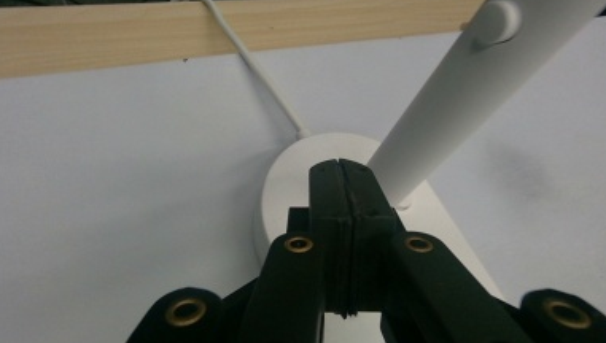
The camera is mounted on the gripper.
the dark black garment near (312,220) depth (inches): no dark black garment in this image
depth at the wooden strip near (128,37) (inches): 10.1
stem pixel: (454,88)
